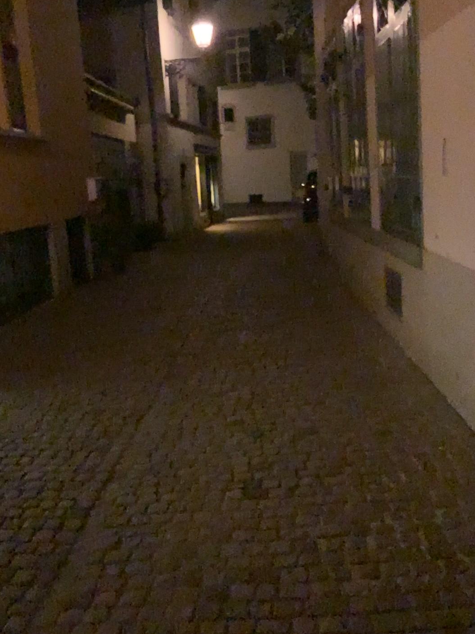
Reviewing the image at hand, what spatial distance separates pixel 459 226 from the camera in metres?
3.77

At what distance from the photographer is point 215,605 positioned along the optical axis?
2598mm

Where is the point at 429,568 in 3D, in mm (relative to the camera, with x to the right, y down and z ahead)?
(695, 915, 2711)

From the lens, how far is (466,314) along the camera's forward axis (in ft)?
12.7

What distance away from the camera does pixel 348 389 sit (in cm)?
486

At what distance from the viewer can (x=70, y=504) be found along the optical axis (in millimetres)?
3486

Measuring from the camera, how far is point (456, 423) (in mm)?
4108

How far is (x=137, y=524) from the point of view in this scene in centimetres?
325

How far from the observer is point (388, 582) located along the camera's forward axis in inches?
104

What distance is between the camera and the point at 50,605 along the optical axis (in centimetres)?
268

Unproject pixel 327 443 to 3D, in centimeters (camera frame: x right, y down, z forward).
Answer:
(48, 68, 398)

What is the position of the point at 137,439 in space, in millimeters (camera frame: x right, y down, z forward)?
(-584, 721, 4280)
